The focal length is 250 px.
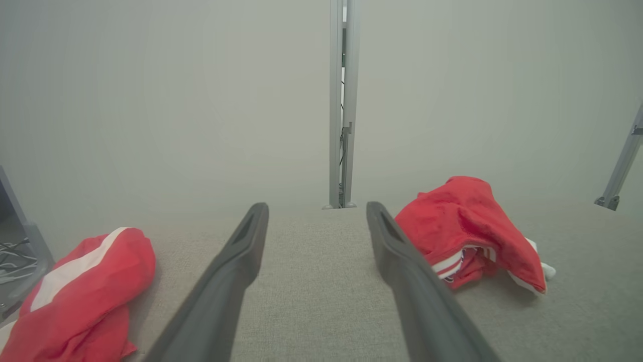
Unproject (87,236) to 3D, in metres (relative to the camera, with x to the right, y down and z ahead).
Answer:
(-0.728, 0.193, 0.743)

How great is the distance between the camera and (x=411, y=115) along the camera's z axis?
721mm

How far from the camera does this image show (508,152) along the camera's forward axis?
778 millimetres

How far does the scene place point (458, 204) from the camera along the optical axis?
273 millimetres

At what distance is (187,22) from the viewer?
1.892 feet

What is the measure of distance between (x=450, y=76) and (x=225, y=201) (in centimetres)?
74.8

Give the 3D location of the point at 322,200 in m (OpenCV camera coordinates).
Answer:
(0.007, 0.081, 0.781)

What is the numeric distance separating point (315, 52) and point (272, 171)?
0.347m

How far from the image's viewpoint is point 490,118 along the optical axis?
2.420ft

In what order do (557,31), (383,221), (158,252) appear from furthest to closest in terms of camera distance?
(557,31) > (158,252) > (383,221)

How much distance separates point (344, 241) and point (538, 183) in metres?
0.849

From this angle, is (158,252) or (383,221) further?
(158,252)

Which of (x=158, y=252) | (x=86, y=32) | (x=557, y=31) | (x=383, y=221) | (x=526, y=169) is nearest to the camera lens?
(x=383, y=221)

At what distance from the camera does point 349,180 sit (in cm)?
77.7

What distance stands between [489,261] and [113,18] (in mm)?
871

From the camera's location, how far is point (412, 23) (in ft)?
2.089

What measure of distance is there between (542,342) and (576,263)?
175 millimetres

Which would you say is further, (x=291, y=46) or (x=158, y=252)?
(x=291, y=46)

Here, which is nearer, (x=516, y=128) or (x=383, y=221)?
(x=383, y=221)

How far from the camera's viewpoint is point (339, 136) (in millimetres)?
723

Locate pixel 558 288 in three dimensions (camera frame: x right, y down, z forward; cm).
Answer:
(27.8, 13.3, 27.4)

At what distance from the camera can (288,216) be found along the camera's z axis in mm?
468

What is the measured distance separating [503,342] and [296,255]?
0.242 metres
